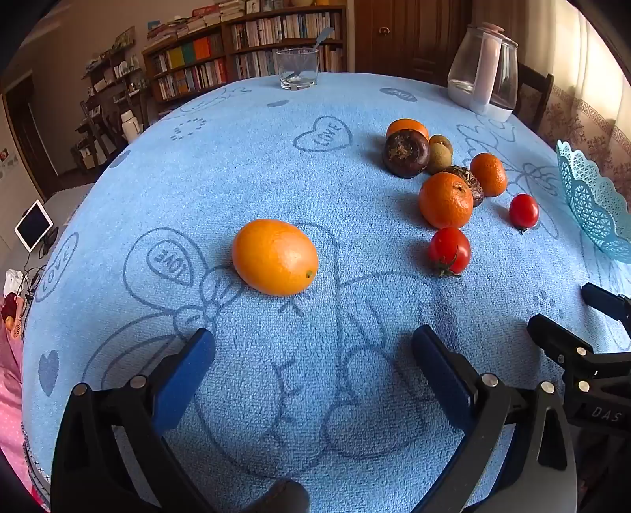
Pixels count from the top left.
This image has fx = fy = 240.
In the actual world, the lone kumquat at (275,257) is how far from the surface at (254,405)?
67mm
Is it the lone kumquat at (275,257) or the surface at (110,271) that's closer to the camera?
The lone kumquat at (275,257)
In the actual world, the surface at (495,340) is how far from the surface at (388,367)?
67mm
